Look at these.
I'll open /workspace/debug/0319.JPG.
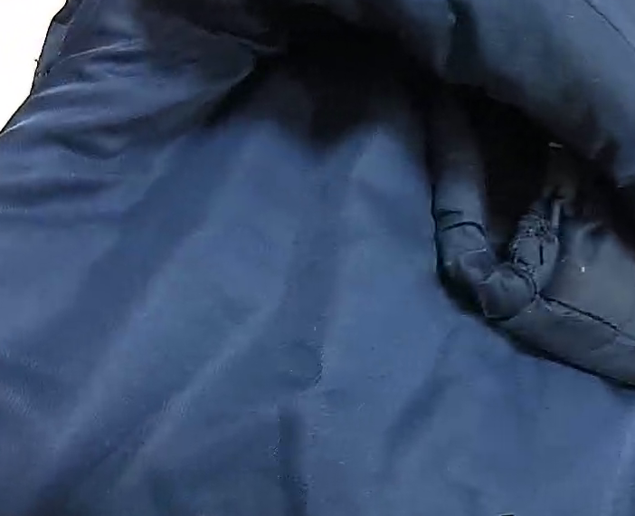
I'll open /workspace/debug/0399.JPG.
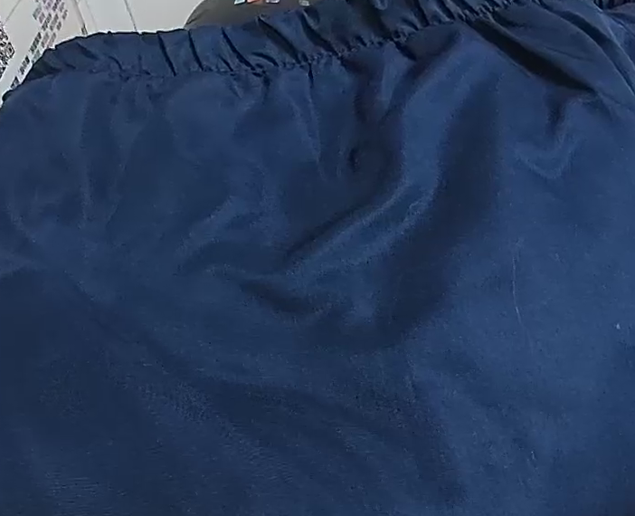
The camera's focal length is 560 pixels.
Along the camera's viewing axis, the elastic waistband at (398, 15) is 22.2 cm out.
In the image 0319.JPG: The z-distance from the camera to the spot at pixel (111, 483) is 12.9 cm.
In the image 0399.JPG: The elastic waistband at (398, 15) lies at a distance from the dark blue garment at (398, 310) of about 13.7 cm.
